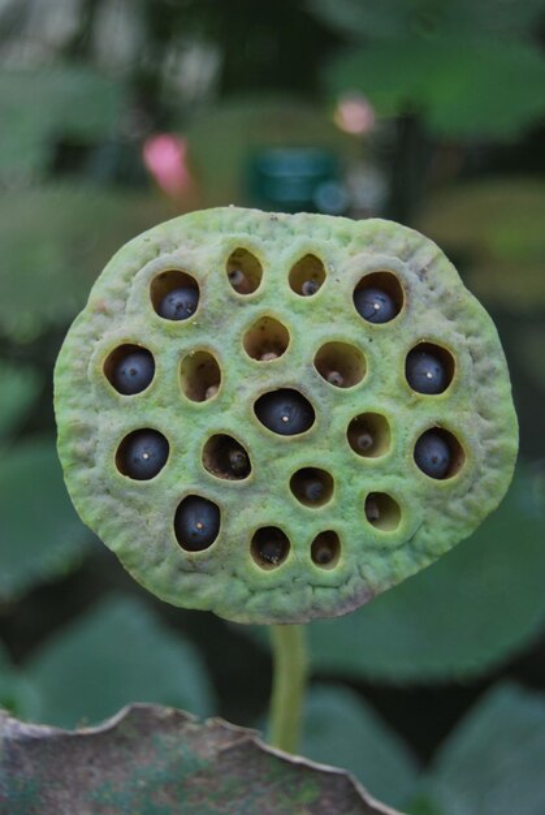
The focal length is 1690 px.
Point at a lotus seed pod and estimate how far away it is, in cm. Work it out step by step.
Position in the image: (281, 410)
Edge pixels: (59, 418), (511, 406)
Span in the image = √((511 − 59)² + (418 − 406)²) = 452 px
Real span ≈ 9.5 cm
Depth = focal length × real span ÷ span in the image = 1690 × 9.5 ÷ 452 = 35.5 cm
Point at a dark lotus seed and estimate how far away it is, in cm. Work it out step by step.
Position in the image: (285, 412)
Edge pixels: (255, 404), (314, 419)
Span in the image = √((314 − 255)² + (419 − 404)²) = 61 px
Real span ≈ 1.3 cm
Depth = focal length × real span ÷ span in the image = 1690 × 1.3 ÷ 61 = 36.0 cm
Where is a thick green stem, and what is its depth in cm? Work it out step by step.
Position in the image: (288, 685)
Edge pixels: (286, 751), (290, 625)
Span in the image = √((290 − 286)² + (751 − 625)²) = 126 px
Real span ≈ 3.1 cm
Depth = focal length × real span ÷ span in the image = 1690 × 3.1 ÷ 126 = 41.6 cm
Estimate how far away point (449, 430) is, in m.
0.356
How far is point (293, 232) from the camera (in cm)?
36.1
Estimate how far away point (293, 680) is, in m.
0.417
